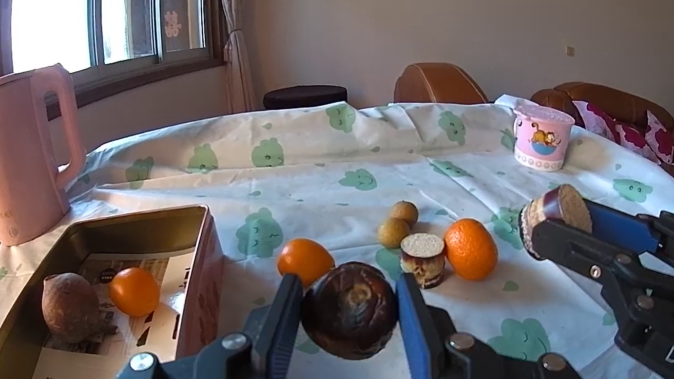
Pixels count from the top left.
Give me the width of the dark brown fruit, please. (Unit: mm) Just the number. 36
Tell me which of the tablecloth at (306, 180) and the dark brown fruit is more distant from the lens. tablecloth
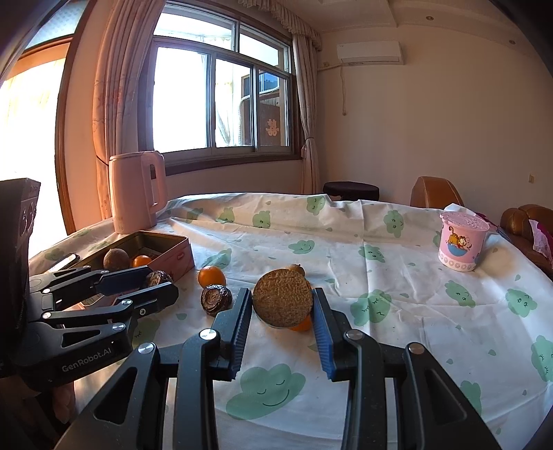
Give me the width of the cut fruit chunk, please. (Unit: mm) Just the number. 32
